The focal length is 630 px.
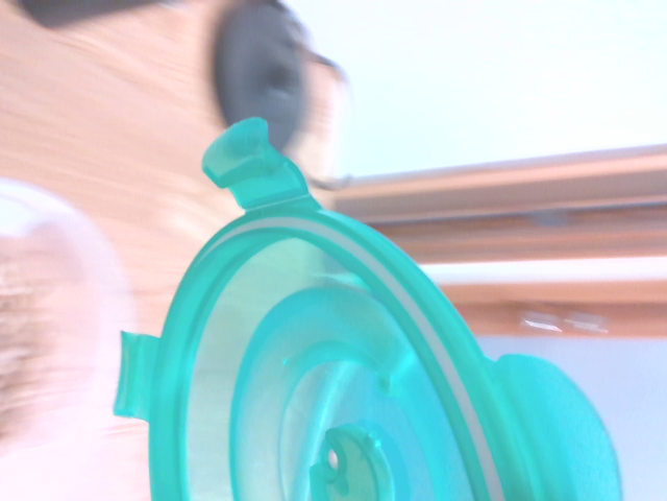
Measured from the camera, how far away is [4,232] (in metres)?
0.39

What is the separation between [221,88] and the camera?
1.915ft

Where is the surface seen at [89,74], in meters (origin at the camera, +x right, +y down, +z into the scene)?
(-0.177, -0.123, 0.460)

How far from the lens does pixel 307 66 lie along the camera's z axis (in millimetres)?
728

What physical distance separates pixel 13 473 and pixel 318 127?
0.50 meters

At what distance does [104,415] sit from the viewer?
0.46 metres

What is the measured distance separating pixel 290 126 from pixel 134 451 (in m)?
0.36

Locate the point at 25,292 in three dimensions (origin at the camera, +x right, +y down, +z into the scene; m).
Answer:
(-0.197, 0.031, 0.406)

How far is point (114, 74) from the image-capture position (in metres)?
0.48

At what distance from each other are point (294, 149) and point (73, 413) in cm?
37.0

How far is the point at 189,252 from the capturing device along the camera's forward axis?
0.55 meters

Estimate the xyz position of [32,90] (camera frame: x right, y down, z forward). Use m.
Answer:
(-0.198, -0.101, 0.418)

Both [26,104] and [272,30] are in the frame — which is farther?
[272,30]

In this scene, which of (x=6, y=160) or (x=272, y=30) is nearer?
(x=6, y=160)

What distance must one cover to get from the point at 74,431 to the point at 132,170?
19.6cm

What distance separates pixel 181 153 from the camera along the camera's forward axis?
1.771 ft

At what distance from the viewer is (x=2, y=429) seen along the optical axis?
0.39 m

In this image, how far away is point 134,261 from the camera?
1.623 ft

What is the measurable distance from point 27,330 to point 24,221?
0.227 feet

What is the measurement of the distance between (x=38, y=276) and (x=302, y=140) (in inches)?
14.57
